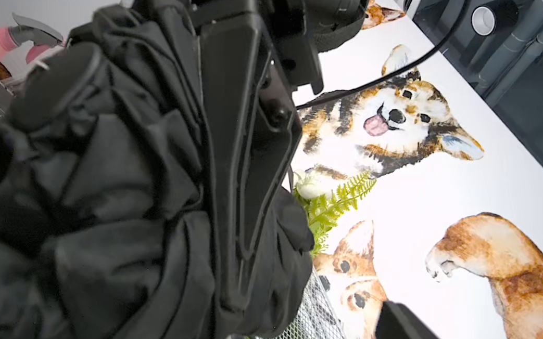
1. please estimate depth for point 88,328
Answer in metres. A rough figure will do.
0.07
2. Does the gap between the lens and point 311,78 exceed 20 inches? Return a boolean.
False
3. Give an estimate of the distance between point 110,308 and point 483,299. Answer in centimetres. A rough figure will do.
66
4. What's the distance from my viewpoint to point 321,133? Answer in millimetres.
761
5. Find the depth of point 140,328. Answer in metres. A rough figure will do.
0.08
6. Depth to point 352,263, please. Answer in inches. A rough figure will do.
25
